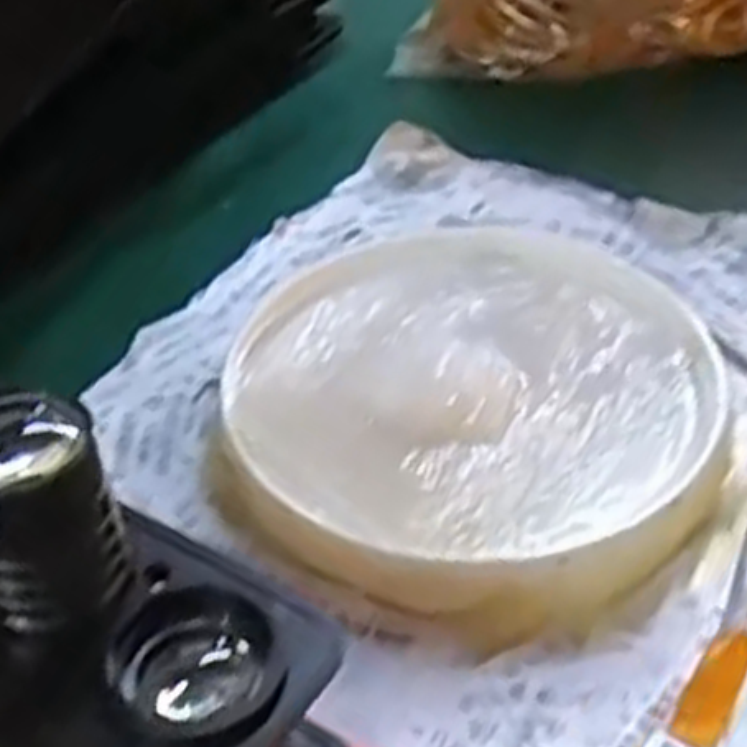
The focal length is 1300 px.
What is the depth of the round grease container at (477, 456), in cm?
32.3
